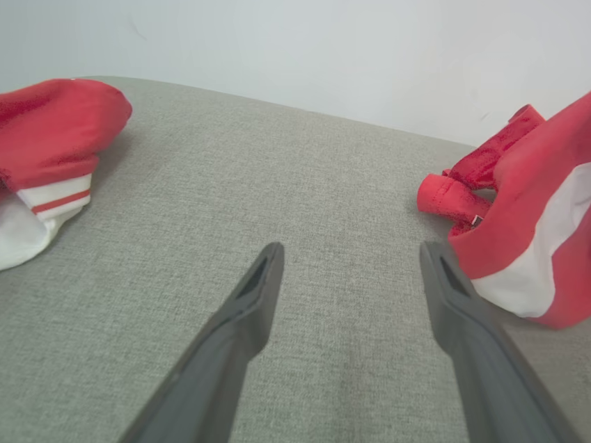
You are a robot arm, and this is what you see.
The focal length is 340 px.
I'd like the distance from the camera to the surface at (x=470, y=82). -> 55.0 cm.
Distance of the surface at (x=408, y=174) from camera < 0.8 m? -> Yes
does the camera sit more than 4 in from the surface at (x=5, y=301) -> Yes
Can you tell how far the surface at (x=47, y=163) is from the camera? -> Estimated at 20.8 cm.
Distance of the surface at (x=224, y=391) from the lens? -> The camera is 6.9 cm from the surface at (x=224, y=391).
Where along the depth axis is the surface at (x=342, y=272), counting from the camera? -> It's 20.3 cm away.
